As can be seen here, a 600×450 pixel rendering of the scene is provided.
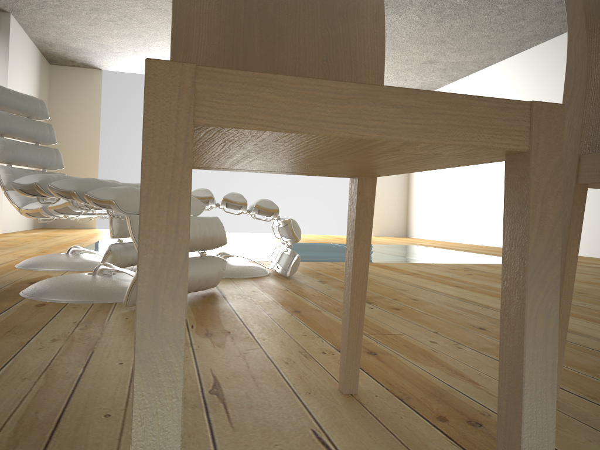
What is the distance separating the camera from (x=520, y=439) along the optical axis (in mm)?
507

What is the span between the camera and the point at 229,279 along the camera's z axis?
8.19 ft

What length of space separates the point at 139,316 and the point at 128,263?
2371 mm

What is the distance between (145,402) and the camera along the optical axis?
1.35 ft

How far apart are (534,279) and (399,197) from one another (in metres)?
8.90

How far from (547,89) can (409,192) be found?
353cm

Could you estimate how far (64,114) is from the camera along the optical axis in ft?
25.7

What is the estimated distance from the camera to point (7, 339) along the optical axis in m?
1.23

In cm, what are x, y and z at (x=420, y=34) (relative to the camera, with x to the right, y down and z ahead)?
(139, -201, 596)

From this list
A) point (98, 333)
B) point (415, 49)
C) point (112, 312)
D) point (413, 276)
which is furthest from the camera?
point (415, 49)

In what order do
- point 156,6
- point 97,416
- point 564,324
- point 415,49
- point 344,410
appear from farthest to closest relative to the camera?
point 415,49 → point 156,6 → point 564,324 → point 344,410 → point 97,416

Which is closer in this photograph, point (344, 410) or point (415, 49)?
point (344, 410)

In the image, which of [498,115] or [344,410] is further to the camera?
[344,410]

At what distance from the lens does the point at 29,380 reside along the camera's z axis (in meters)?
0.94

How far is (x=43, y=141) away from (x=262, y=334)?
7.62 feet

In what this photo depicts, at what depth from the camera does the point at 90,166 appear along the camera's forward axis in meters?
7.93

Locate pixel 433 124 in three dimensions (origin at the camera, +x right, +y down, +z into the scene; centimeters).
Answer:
(12, -8, 48)

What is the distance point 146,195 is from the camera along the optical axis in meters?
0.41

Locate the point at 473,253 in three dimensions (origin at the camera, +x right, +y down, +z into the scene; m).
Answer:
(1.75, 0.44, 5.22)

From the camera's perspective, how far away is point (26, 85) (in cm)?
651

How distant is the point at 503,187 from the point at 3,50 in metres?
6.16

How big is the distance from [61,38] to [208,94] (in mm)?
7130

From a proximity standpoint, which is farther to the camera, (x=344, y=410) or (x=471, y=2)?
(x=471, y=2)
